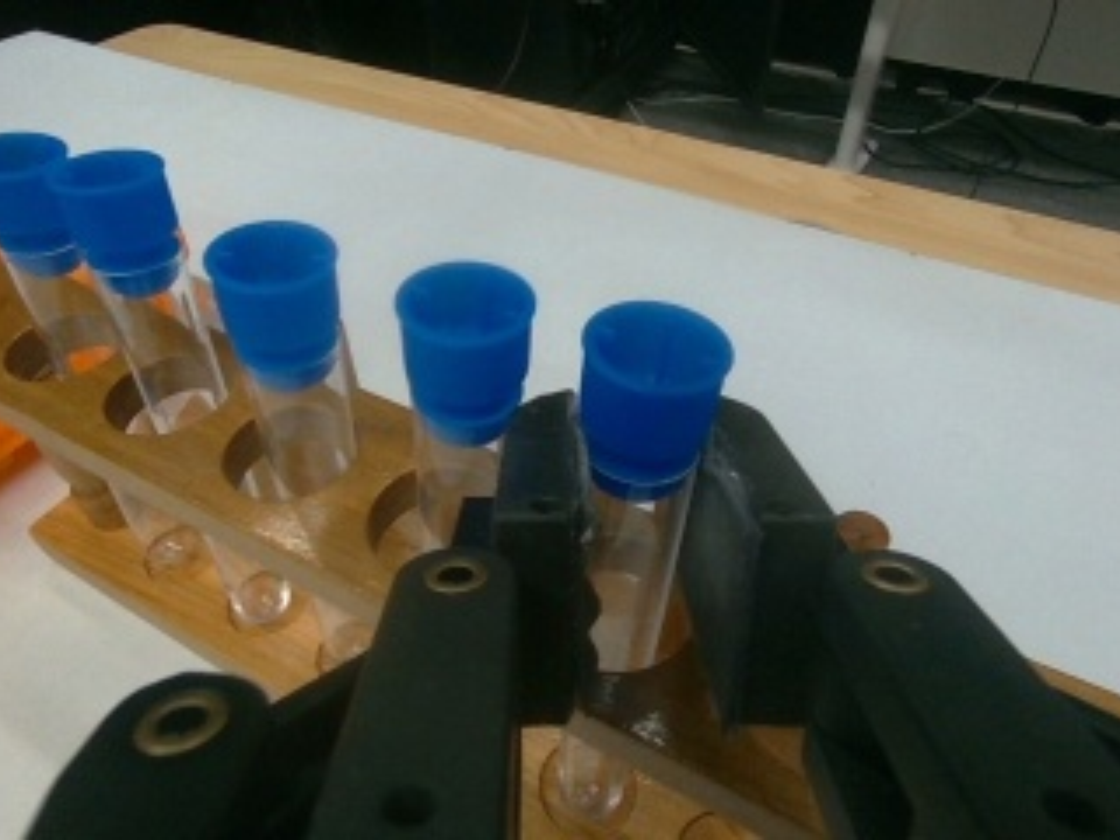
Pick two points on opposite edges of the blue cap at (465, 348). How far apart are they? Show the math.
Physical size: about 1.8 cm
Endpoints: (465, 264), (465, 442)
Size in the image = 442 - 264 = 178 px
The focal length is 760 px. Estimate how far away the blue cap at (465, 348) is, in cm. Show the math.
Distance = focal length * physical size / size in the image = 760 * 1.8 / 178 = 7.7 cm
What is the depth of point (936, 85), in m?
1.831
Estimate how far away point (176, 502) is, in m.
0.123
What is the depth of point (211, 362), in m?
0.138
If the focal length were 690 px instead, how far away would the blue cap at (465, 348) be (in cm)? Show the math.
Distance = focal length * physical size / size in the image = 690 * 1.8 / 178 = 7.0 cm
